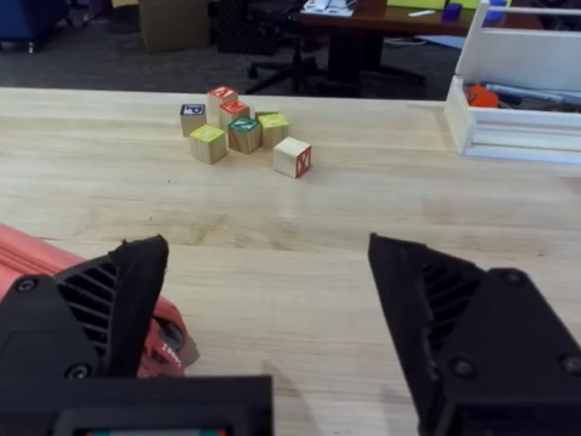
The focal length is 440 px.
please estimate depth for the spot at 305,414 29.2 cm
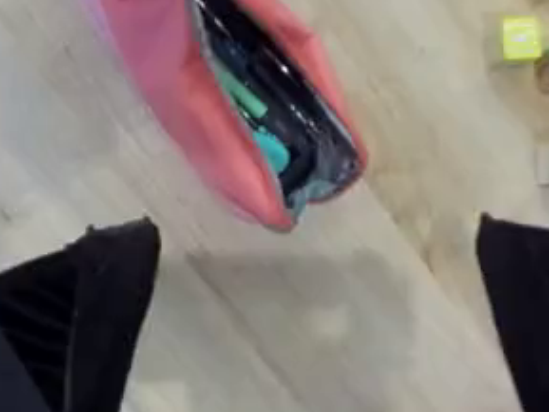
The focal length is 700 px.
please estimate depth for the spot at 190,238 48.8 cm
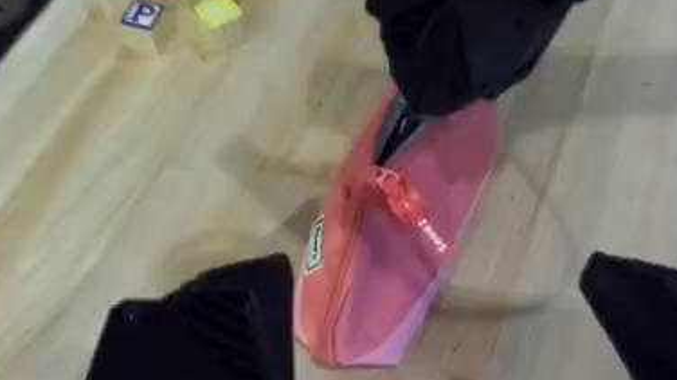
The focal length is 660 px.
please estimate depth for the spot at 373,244 36.8 cm
